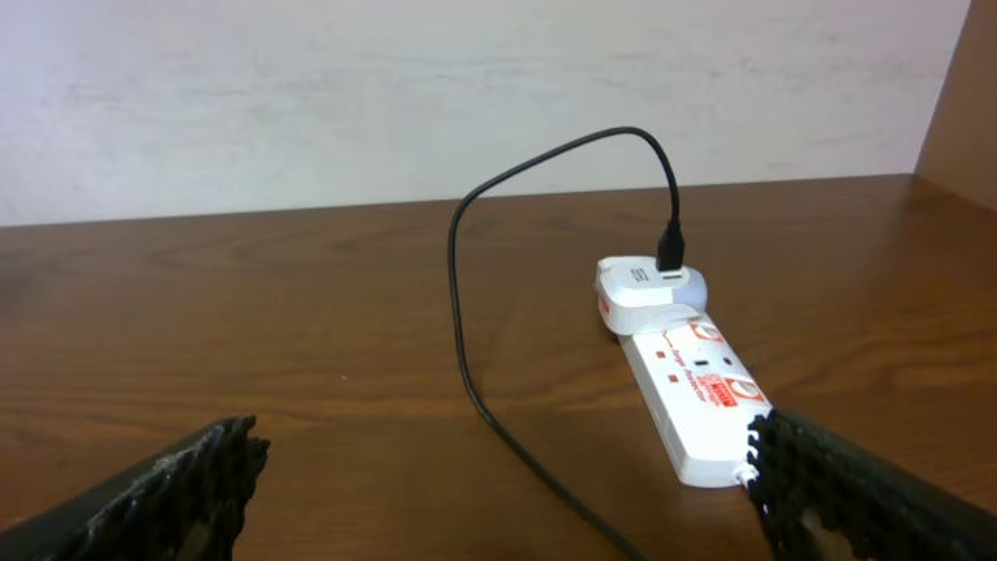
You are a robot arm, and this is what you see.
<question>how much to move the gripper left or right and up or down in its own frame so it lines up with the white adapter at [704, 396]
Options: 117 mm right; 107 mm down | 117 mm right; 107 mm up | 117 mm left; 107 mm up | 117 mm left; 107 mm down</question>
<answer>117 mm right; 107 mm down</answer>
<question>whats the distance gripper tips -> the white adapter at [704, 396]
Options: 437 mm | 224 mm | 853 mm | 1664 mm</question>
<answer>224 mm</answer>
